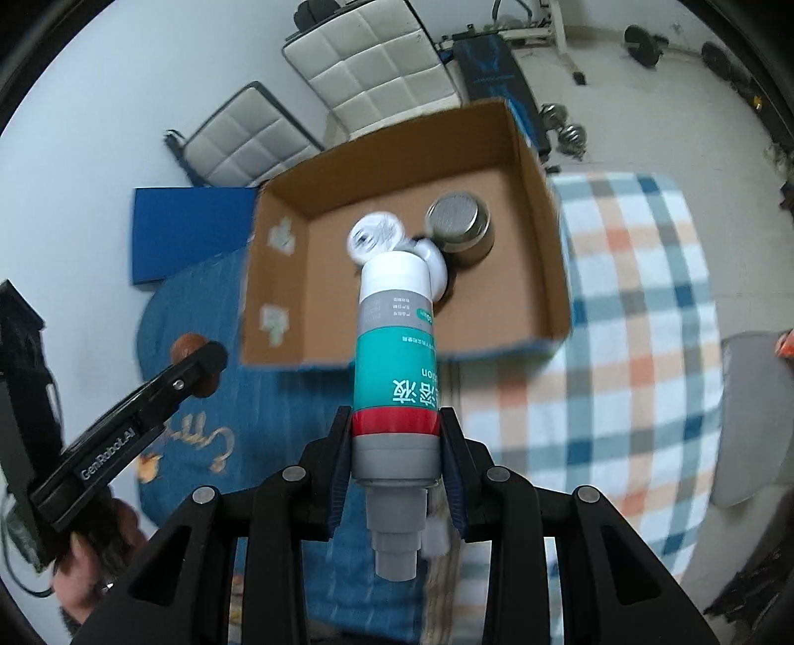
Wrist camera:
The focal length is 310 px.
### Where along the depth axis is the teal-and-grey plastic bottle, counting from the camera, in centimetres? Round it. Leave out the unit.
10

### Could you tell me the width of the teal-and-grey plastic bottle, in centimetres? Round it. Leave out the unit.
3

